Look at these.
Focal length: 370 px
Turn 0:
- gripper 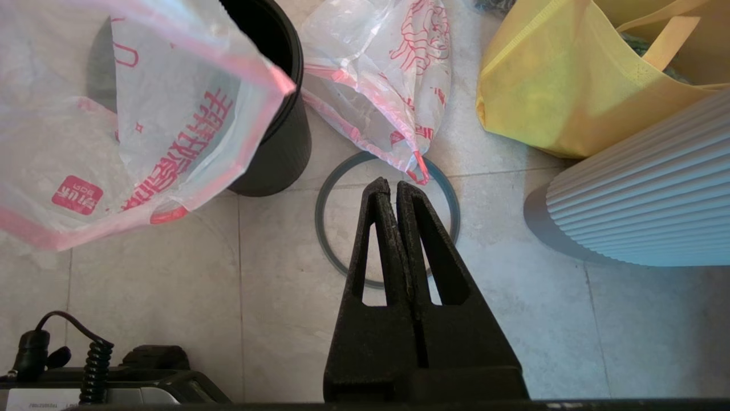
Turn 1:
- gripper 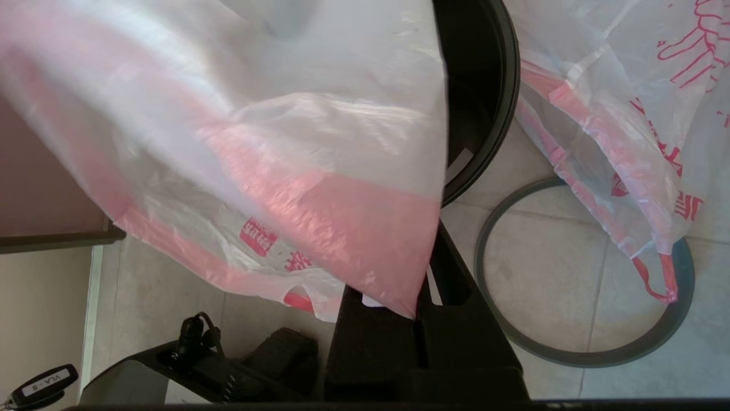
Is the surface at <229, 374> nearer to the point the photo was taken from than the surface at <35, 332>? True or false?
true
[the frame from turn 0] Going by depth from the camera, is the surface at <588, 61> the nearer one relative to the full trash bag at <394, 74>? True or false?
true
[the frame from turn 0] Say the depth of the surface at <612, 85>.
Approximately 41.3 centimeters.
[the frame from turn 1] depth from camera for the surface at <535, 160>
The camera is 50.9 centimeters from the surface at <535, 160>.
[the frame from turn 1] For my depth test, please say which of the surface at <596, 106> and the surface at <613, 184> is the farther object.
The surface at <613, 184> sits farther back.
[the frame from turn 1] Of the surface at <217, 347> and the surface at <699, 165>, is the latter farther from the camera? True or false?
false
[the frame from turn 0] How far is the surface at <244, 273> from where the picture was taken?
65.0 centimeters or so.
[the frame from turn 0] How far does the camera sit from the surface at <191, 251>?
About 65.7 centimeters from the camera.
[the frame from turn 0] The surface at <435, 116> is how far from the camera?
Around 56.6 centimeters.
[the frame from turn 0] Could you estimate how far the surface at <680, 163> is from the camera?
Maybe 32.5 centimeters.
